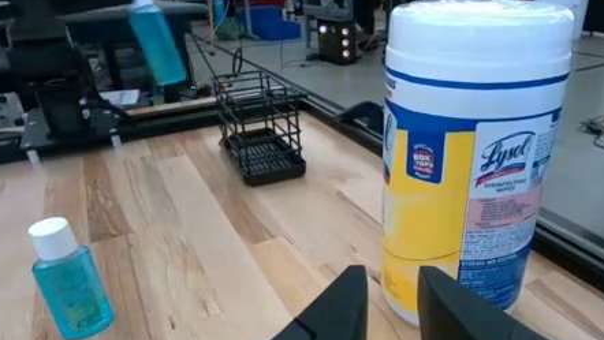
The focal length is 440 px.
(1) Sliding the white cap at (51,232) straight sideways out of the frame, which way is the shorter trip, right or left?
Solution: left
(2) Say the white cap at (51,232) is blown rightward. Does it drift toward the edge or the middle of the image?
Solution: the middle
